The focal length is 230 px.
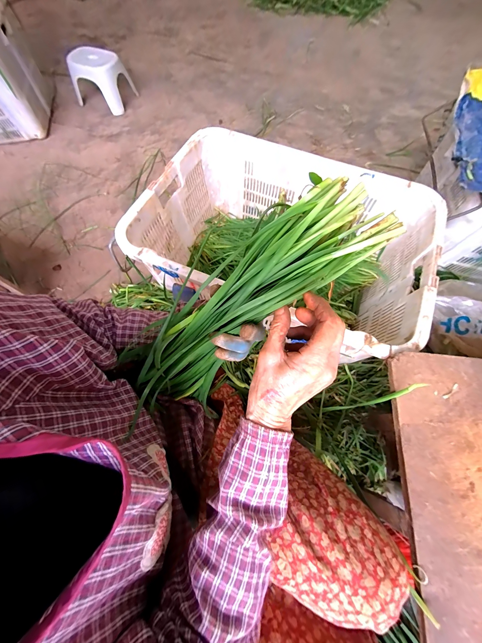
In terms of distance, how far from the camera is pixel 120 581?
0.177 meters

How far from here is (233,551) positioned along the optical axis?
208 mm

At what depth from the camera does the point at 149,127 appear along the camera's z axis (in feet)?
4.038

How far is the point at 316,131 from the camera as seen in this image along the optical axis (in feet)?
4.001

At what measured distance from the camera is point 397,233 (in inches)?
8.27

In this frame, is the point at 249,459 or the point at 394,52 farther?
the point at 394,52

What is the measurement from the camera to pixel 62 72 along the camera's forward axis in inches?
55.25

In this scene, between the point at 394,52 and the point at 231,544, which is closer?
the point at 231,544

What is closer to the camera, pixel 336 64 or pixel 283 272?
pixel 283 272

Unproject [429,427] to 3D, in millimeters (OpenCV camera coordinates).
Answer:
(287, 161, 347)

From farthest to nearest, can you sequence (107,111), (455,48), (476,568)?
(455,48) → (107,111) → (476,568)

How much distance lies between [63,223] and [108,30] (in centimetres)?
153.8

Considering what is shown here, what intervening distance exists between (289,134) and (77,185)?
1099 millimetres

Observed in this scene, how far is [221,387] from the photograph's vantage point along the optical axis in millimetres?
536

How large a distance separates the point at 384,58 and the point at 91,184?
1970mm

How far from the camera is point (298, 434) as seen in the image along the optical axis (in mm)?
579

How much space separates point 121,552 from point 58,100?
6.697 feet

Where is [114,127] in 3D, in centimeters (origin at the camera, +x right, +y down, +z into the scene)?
(-66.9, -102.2, 120.5)

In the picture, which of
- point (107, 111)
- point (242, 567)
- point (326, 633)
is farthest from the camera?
point (107, 111)

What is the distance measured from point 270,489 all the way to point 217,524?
5.8cm

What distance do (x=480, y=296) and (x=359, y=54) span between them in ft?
6.131

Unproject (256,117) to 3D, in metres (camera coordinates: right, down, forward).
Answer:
(0.084, -1.130, 1.263)

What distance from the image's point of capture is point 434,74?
4.493ft
